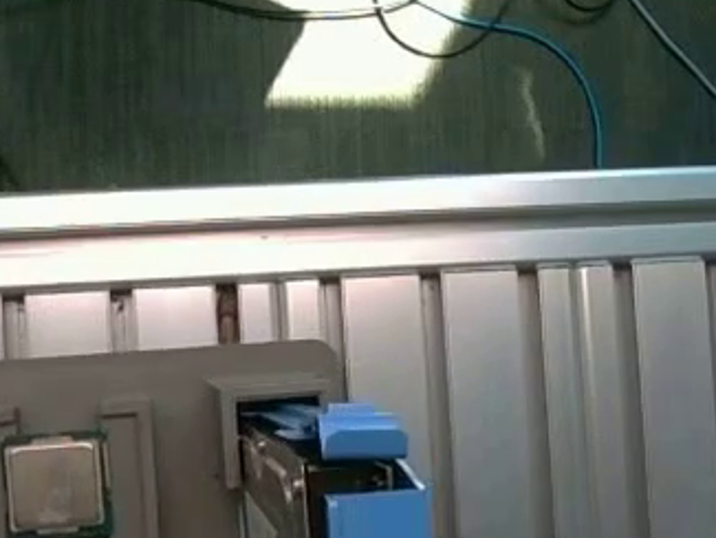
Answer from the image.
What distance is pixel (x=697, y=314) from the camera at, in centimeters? about 36.9 cm
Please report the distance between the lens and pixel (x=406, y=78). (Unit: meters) about 1.245 m
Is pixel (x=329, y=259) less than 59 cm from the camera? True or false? true
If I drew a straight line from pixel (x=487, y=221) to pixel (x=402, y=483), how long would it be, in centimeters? about 19.1 cm
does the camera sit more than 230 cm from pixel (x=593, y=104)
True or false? false
